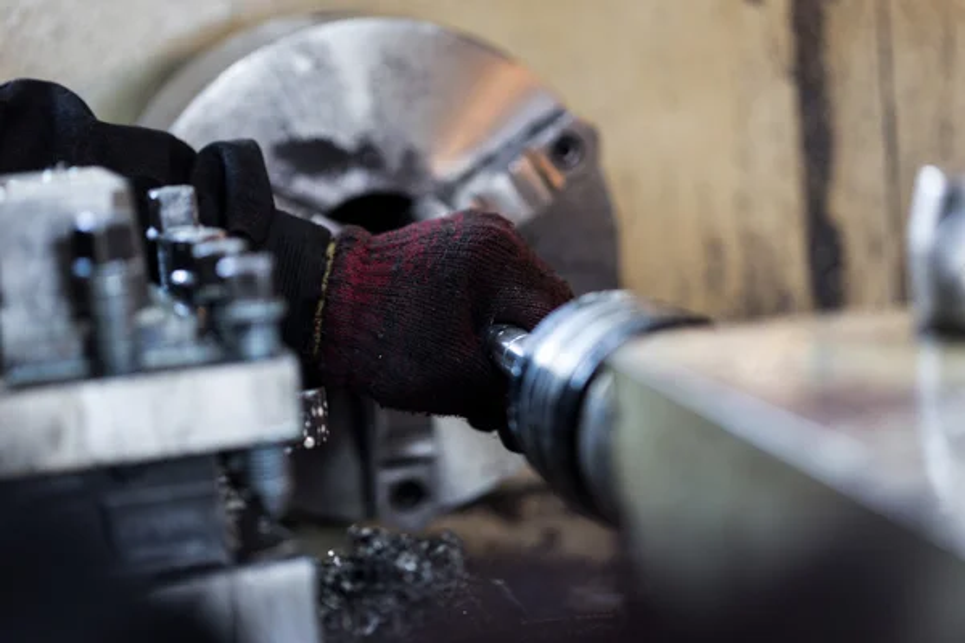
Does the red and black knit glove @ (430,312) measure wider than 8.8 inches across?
no
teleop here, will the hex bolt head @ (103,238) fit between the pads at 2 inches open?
yes
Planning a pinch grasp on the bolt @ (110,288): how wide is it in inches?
0.7 inches
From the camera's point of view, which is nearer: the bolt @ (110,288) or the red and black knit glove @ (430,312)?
the bolt
